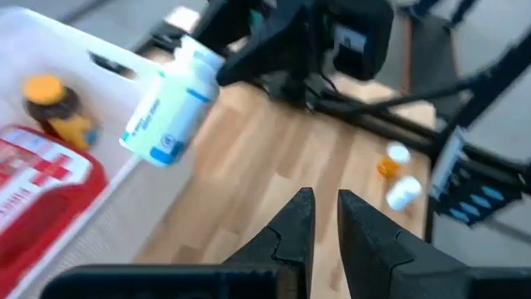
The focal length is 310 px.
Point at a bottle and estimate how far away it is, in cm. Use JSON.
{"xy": [173, 108], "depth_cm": 19.9}
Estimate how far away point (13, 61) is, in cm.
44.2
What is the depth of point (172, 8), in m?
2.21
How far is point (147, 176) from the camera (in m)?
0.38
